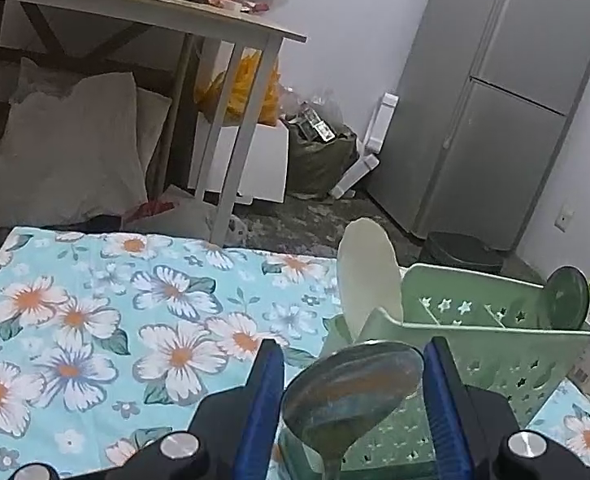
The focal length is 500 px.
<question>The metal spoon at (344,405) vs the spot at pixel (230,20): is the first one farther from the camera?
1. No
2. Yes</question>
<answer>1.</answer>
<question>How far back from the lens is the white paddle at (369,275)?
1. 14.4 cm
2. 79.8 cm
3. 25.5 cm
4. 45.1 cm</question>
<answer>3.</answer>
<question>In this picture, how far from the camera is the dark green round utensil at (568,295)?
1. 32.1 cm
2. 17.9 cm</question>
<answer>1.</answer>
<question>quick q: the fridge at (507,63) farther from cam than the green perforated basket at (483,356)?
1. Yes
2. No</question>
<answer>1.</answer>
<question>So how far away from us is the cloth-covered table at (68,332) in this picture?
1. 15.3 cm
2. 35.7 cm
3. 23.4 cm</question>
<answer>2.</answer>
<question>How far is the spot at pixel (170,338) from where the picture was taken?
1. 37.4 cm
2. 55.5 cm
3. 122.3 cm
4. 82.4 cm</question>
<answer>1.</answer>
